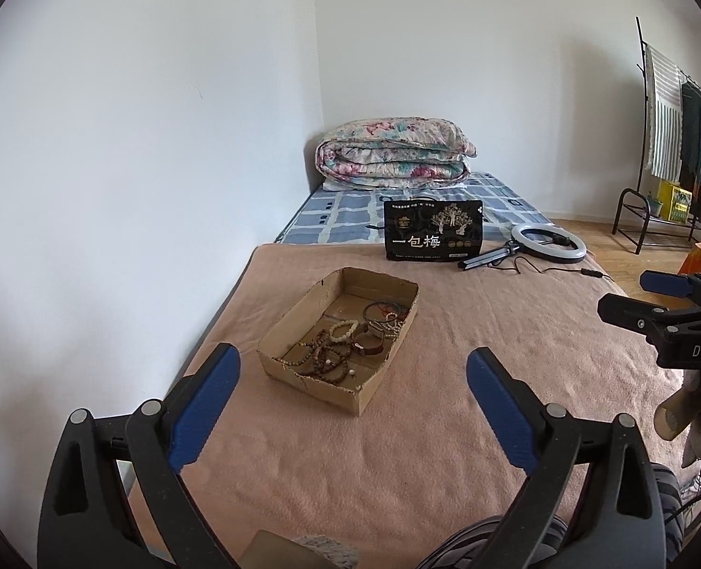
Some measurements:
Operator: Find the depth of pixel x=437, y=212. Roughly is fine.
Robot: Relative to the camera, pixel x=437, y=212 sits at a depth of 64cm.
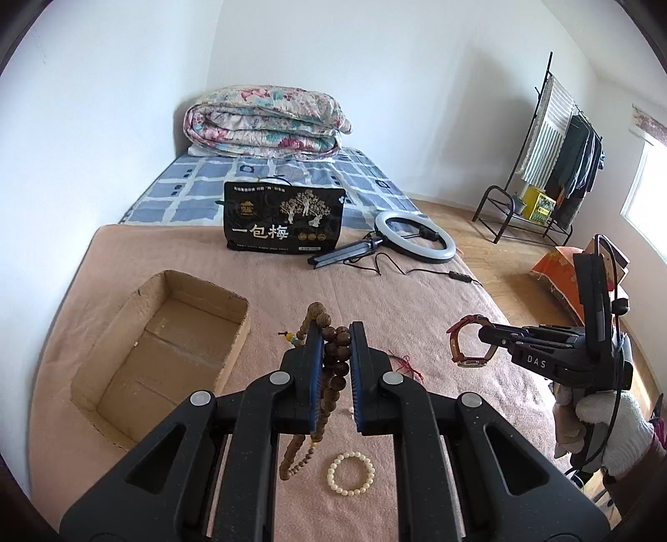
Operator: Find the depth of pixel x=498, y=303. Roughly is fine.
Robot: Relative to the camera, pixel x=498, y=303 sits at a depth of 113cm.
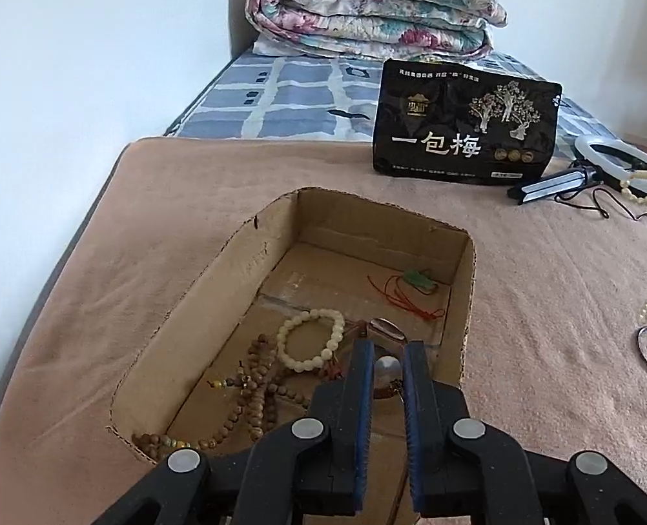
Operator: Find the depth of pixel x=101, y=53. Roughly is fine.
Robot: Relative to the camera, pixel x=101, y=53 sits at a depth of 39cm.
